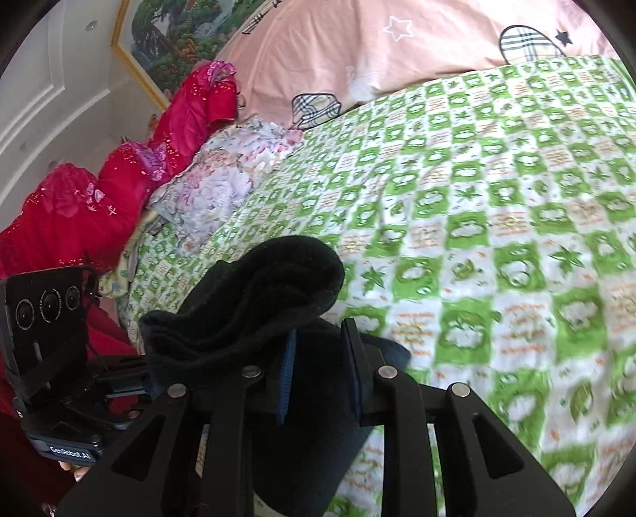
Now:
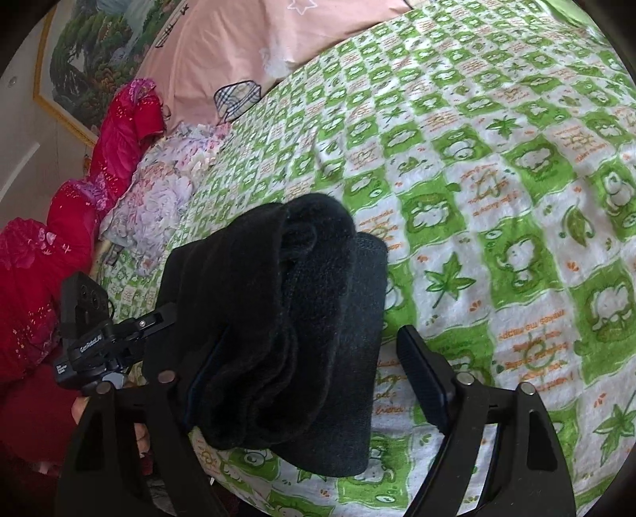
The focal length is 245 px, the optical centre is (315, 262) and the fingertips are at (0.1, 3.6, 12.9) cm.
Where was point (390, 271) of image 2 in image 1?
[409, 374]
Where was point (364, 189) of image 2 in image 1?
[415, 281]
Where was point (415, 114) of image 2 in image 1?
[488, 203]
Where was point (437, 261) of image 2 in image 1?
[450, 383]
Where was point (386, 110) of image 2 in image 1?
[461, 185]
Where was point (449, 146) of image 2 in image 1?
[508, 264]
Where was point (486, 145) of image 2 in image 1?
[542, 277]
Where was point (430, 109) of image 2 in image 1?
[504, 203]
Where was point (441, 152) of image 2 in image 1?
[499, 267]
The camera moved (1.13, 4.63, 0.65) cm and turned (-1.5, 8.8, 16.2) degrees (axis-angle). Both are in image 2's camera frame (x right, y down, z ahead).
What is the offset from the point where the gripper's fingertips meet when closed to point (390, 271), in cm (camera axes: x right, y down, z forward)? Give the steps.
Match in image 1: (409, 374)
Lens distortion: too large to triangulate
Depth ≈ 13.9 cm
Right of the camera ≈ 4.4 cm
Down from the camera ≈ 0.6 cm
Offset = (right, down, depth) - fingertips = (4.4, 0.6, 13.9) - (0.1, 3.6, 12.9) = (4.3, -3.0, 1.0) cm
Between the fingers? no
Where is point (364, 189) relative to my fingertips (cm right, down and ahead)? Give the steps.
Match in image 1: (415, 281)
Lens distortion: small
Corrected for the turn = (415, 281) rotated by (1.5, -8.8, -16.2) degrees = (374, 252)
Disparity in y = 252 - 189 = 63 px
Pixels from centre = 252 - 262 = -10 px
Depth = (focal length · move down - pixels from centre · move ahead) / disparity = (245 · 4.63 - (-10) · 0.65) / 63 = (1134.35 - (-6.5)) / 63 = 1140.85 / 63 = 18.1 cm
Right of the camera ≈ 3.8 cm
Down from the camera ≈ -5.6 cm
Offset = (right, down, depth) - fingertips = (3.8, -5.6, 18.1) - (0.1, 3.6, 12.9) = (3.7, -9.2, 5.2) cm
Between the fingers? no
